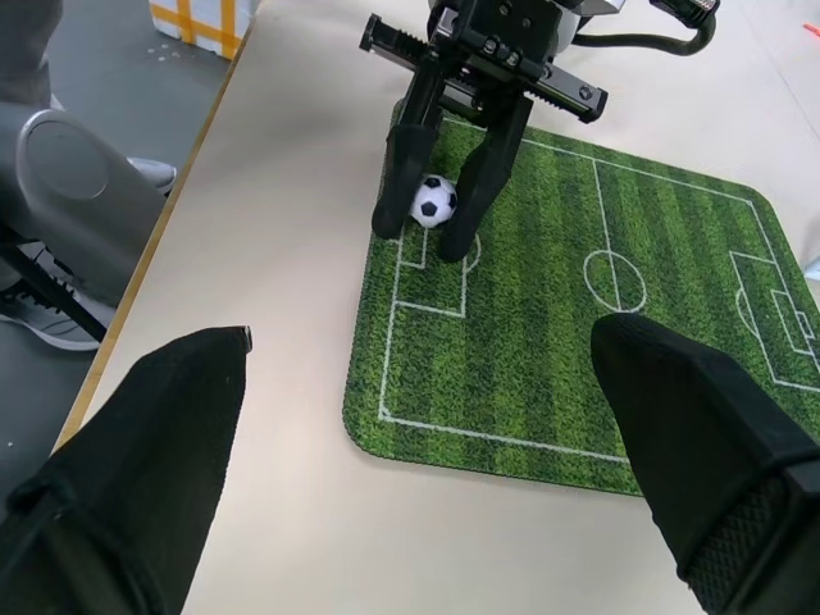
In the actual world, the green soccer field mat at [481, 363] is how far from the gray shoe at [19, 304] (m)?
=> 0.939 m
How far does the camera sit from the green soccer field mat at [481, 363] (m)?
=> 0.196 m
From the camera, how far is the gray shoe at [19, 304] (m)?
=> 0.846 m
